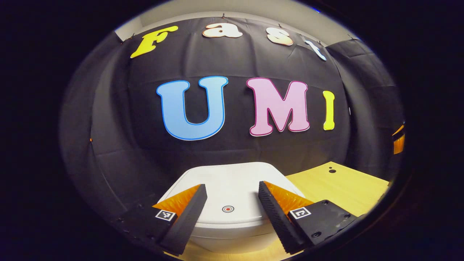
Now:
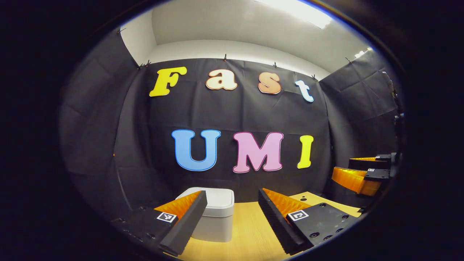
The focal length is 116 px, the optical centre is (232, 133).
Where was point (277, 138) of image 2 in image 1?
[301, 89]
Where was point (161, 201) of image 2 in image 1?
[157, 192]
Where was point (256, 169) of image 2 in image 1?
[281, 129]
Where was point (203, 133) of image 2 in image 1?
[202, 82]
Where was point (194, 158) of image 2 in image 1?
[192, 119]
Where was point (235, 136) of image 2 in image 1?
[248, 83]
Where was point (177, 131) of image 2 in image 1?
[164, 85]
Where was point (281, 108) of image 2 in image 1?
[297, 59]
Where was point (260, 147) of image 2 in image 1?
[283, 98]
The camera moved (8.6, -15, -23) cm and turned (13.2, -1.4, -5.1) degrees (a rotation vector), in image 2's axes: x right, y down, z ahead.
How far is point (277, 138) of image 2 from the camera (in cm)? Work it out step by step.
In image 1: (301, 89)
Lens distortion: too large to triangulate
Estimated depth: about 79.0 cm
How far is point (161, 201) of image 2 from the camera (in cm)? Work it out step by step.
In image 1: (157, 192)
Lens distortion: too large to triangulate
Estimated depth: about 66.0 cm
